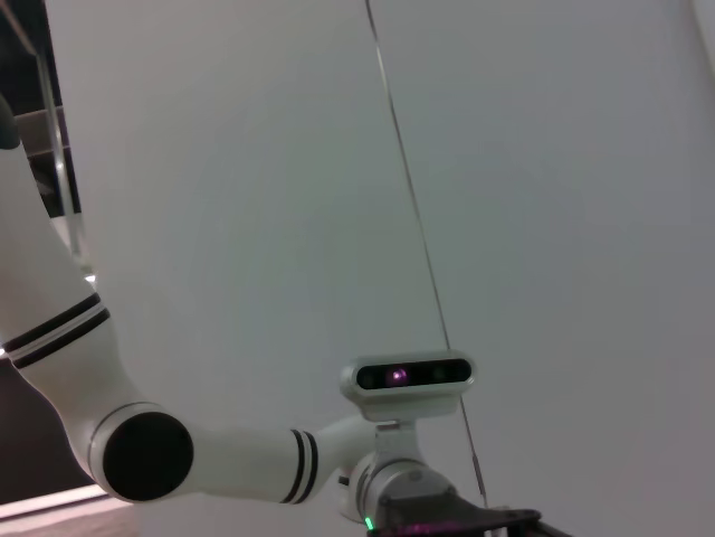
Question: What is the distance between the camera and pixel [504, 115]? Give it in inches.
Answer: 32.9 inches

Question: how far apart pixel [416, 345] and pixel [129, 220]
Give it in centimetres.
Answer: 38.5 centimetres

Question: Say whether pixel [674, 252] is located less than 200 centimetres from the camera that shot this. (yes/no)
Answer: yes

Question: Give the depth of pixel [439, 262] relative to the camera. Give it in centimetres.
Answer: 81.7 centimetres

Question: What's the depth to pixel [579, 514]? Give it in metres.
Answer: 0.771 metres

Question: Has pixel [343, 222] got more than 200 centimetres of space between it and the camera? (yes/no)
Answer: no

